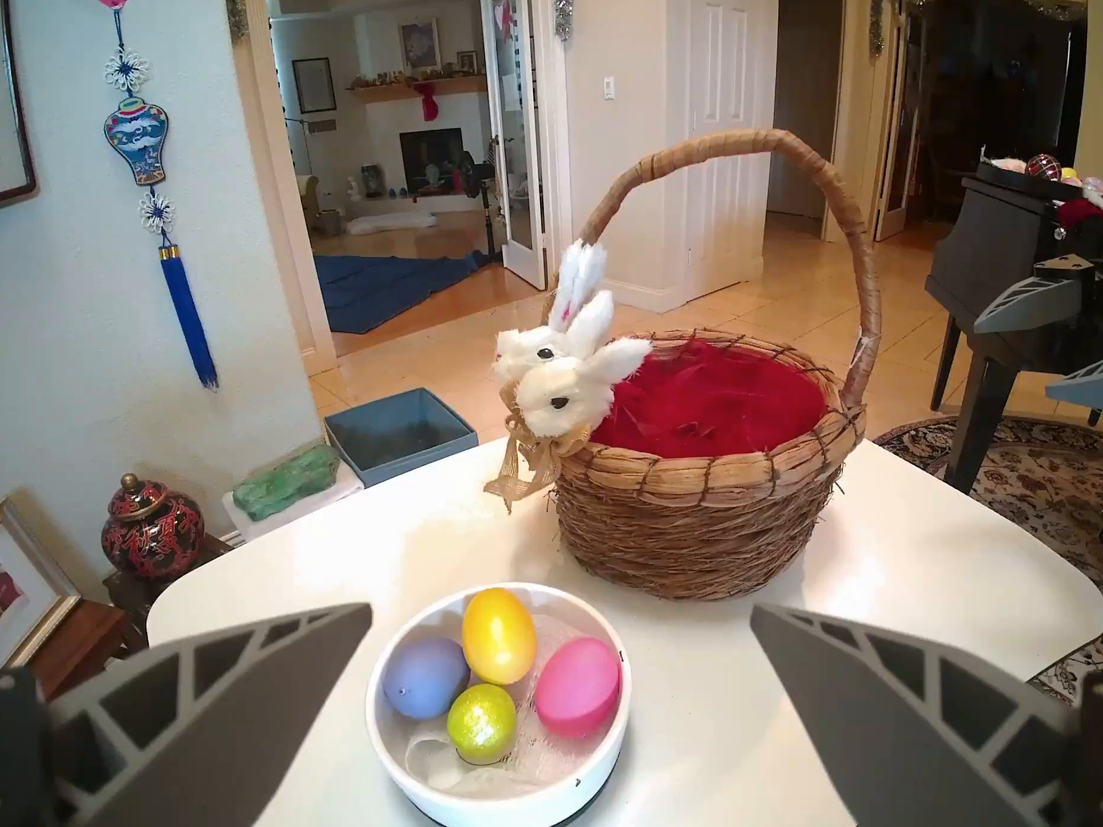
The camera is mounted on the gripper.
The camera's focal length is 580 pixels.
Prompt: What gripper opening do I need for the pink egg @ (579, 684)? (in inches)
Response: 1.6 in

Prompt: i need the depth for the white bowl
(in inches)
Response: 9.6 in

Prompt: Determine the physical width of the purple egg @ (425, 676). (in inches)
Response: 1.7 in

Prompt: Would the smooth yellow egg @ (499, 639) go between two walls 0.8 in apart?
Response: No

